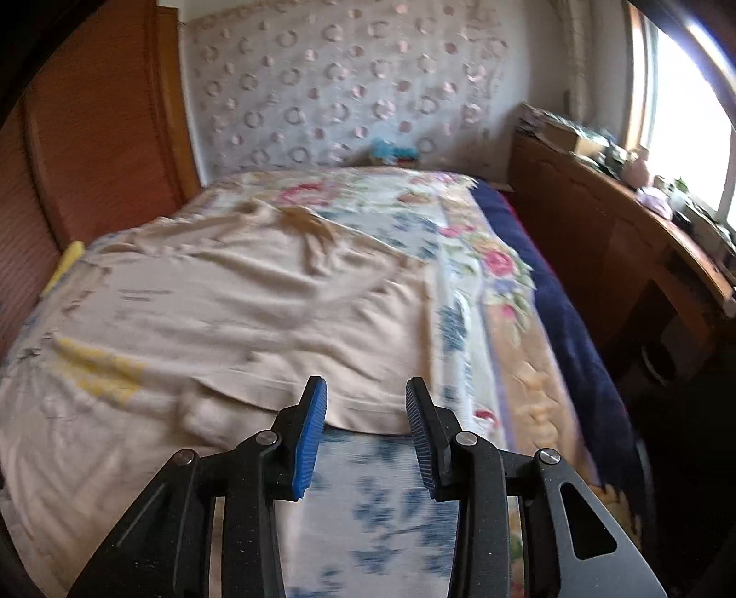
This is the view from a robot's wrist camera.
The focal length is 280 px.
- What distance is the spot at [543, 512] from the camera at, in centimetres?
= 5
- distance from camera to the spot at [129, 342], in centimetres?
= 18
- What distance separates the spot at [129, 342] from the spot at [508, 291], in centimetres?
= 71
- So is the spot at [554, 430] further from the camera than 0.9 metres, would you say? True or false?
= false
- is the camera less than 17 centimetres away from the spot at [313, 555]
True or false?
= true
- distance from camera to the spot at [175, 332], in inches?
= 7
